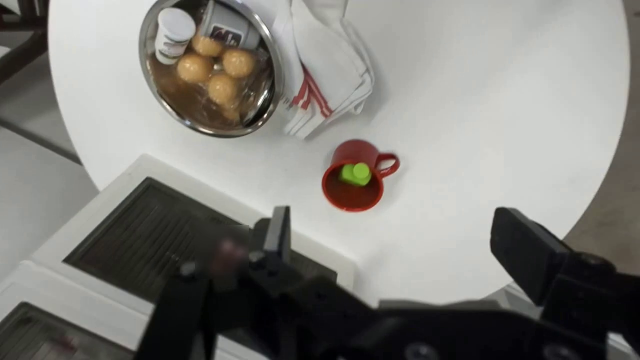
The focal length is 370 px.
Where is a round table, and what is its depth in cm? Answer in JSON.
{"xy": [480, 100], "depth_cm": 52.8}
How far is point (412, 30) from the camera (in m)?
0.492
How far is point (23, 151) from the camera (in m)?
1.007
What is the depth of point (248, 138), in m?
0.633
